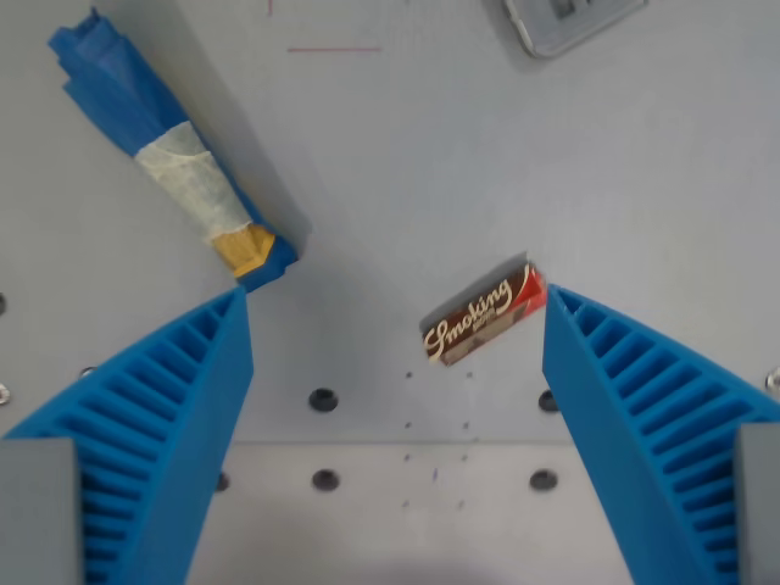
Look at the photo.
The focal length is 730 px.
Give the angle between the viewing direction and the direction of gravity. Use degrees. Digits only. 25
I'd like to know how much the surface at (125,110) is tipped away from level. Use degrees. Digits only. 4
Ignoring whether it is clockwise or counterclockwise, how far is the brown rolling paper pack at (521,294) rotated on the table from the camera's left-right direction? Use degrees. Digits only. 38
